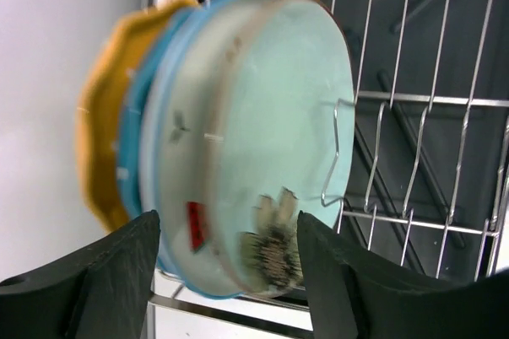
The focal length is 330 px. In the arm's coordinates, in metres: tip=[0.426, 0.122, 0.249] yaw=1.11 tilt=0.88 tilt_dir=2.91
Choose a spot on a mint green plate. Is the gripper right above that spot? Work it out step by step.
Mint green plate: at (271, 141)
Going straight down, the gripper lands at: (257, 205)
Error right in the image ≈ 0.009 m
Error up in the image ≈ 0.041 m
Image right, in the arm's axes = (cos(yaw), sin(yaw)) = (cos(1.11), sin(1.11)) = (0.445, 0.896)
Image up, in the arm's axes = (-sin(yaw), cos(yaw)) = (-0.896, 0.445)
Move = error right × image right + error up × image up = 0.009 × (0.445, 0.896) + 0.041 × (-0.896, 0.445) = (-0.033, 0.026) m
Target = tip + move = (0.426, 0.122) + (-0.033, 0.026) = (0.393, 0.148) m
Distance to move = √((-0.033)² + 0.026²) = 0.042 m
Lined up (within 0.02 m)? 0.042 ≥ 0.02, so no
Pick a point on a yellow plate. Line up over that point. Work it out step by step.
Yellow plate: at (136, 30)
Going straight down, the gripper lands at: (257, 205)
Error right in the image ≈ -0.059 m
Error up in the image ≈ 0.100 m
Image right, in the arm's axes = (cos(yaw), sin(yaw)) = (cos(1.11), sin(1.11)) = (0.445, 0.896)
Image up, in the arm's axes = (-sin(yaw), cos(yaw)) = (-0.896, 0.445)
Move = error right × image right + error up × image up = -0.059 × (0.445, 0.896) + 0.100 × (-0.896, 0.445) = (-0.116, -0.008) m
Target = tip + move = (0.426, 0.122) + (-0.116, -0.008) = (0.310, 0.114) m
Distance to move = √((-0.116)² + (-0.008)²) = 0.116 m
Lined up before the move (within 0.02 m)? 0.116 ≥ 0.02, so no
